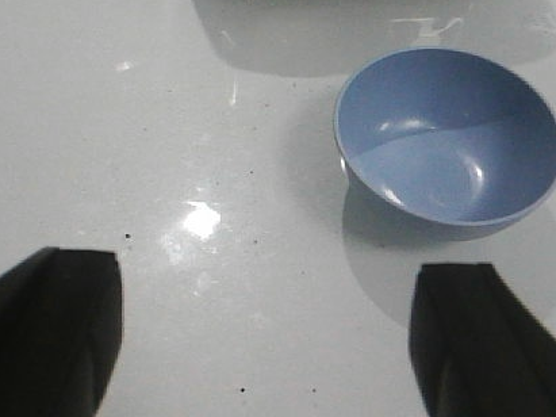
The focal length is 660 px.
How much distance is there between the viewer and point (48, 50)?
49.2cm

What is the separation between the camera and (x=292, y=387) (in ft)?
1.19

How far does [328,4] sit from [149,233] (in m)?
0.25

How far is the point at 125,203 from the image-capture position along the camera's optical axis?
0.42 metres

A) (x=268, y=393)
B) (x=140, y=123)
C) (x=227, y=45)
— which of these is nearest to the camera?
(x=268, y=393)

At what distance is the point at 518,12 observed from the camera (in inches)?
20.79

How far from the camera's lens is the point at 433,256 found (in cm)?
40.9

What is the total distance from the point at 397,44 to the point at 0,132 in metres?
0.30

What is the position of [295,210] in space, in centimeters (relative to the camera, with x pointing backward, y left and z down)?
(-42.3, -1.1, 0.1)

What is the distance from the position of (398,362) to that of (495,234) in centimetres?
10.8

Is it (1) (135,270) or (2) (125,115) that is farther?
(2) (125,115)

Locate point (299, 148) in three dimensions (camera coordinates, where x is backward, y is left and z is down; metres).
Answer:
(-0.450, -0.015, -0.041)

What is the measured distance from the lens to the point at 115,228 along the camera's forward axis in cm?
41.2

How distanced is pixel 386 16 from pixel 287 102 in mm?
122

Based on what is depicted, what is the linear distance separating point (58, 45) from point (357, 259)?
0.913ft

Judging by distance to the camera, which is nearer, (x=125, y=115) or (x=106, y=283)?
(x=106, y=283)

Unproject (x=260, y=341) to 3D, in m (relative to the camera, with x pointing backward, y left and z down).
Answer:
(-0.377, 0.010, 0.073)

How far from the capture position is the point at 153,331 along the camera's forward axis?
0.38 metres

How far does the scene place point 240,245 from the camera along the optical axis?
408 mm

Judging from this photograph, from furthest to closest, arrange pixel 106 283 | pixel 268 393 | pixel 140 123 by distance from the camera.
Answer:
pixel 140 123, pixel 268 393, pixel 106 283

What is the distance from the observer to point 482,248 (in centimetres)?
41.4

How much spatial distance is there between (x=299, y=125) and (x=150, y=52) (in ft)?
0.43

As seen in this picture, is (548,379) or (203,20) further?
(203,20)
